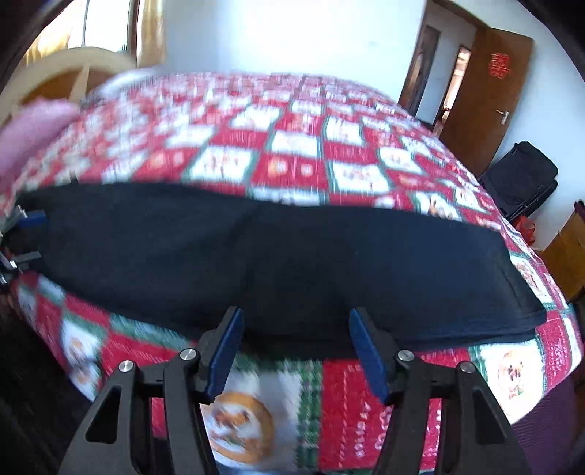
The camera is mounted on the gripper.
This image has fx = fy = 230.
The distance from the camera to the quilt at column 293, row 146 comes out to 33.8 cm.
The camera sees the spot at pixel column 186, row 106 at a depth of 48.5 cm.
Relative to the camera, the spot at pixel column 197, row 359 sits at a depth of 7.1 cm.
Out of the spot at pixel column 371, row 371 and the spot at pixel column 344, row 353, the one further from the camera is the spot at pixel column 344, row 353.
